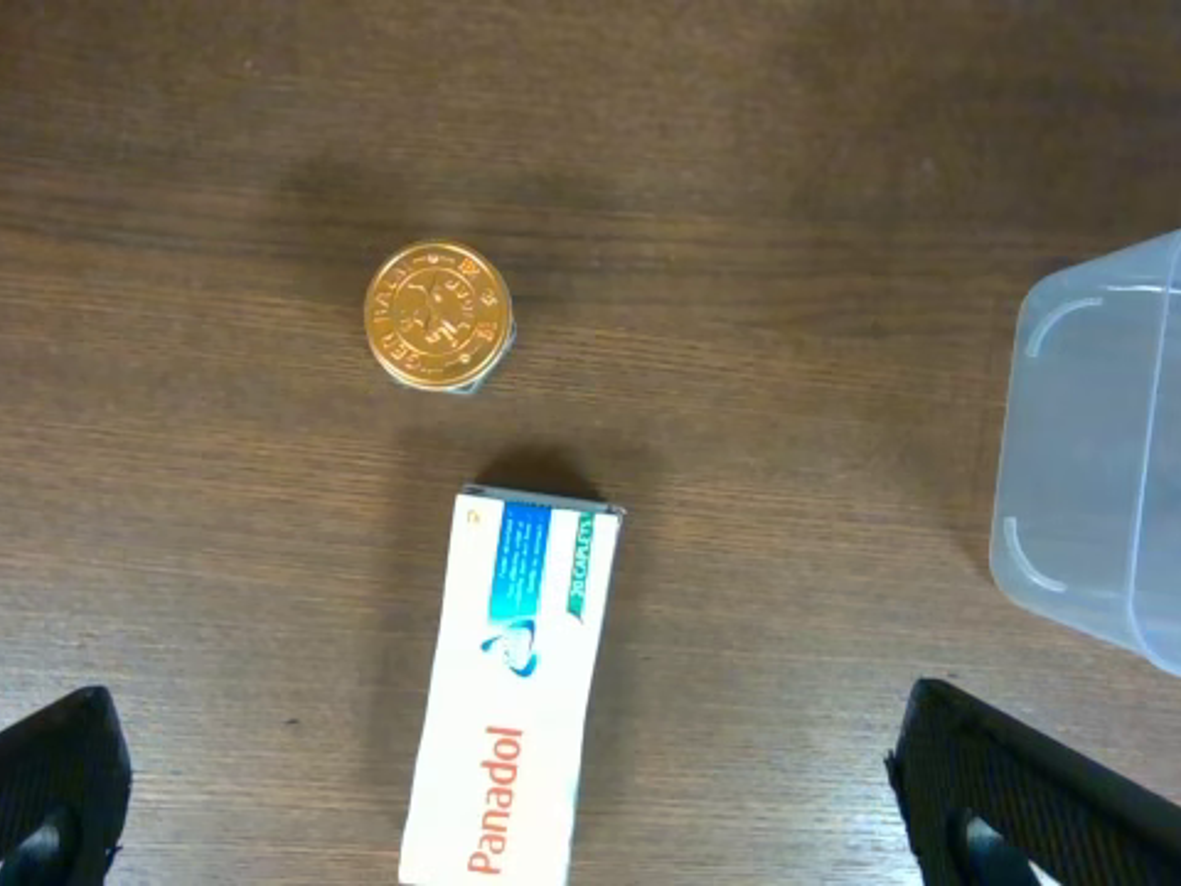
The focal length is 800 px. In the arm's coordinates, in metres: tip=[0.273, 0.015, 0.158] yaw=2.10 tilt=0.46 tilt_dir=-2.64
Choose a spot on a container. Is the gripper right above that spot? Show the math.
Container: at (1147, 513)
Going straight down, the gripper lands at: (508, 566)
Gap right in the image: about 0.163 m
Gap up in the image: about 0.019 m
Image right, in the arm's axes = (cos(yaw), sin(yaw)) = (cos(2.10), sin(2.10)) = (-0.505, 0.863)
Image up, in the arm's axes = (-sin(yaw), cos(yaw)) = (-0.863, -0.505)
Move = gap right * image right + gap up * image up = 0.163 * (-0.505, 0.863) + 0.019 * (-0.863, -0.505) = (-0.099, 0.131) m
Goal = tip + move = (0.273, 0.015) + (-0.099, 0.131) = (0.174, 0.146) m
Distance to move = sqrt((-0.099)^2 + 0.131^2) = 0.164 m
Lined up (within 0.02 m)? 0.164 >= 0.02, so no
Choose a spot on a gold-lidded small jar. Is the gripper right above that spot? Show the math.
Gold-lidded small jar: at (436, 299)
Going straight down, the gripper lands at: (508, 566)
Gap right in the image: about -0.021 m
Gap up in the image: about 0.074 m
Image right, in the arm's axes = (cos(yaw), sin(yaw)) = (cos(2.10), sin(2.10)) = (-0.505, 0.863)
Image up, in the arm's axes = (-sin(yaw), cos(yaw)) = (-0.863, -0.505)
Move = gap right * image right + gap up * image up = -0.021 * (-0.505, 0.863) + 0.074 * (-0.863, -0.505) = (-0.053, -0.055) m
Goal = tip + move = (0.273, 0.015) + (-0.053, -0.055) = (0.220, -0.040) m
Distance to move = sqrt((-0.053)^2 + (-0.055)^2) = 0.076 m
Lined up (within 0.02 m)? 0.076 >= 0.02, so no
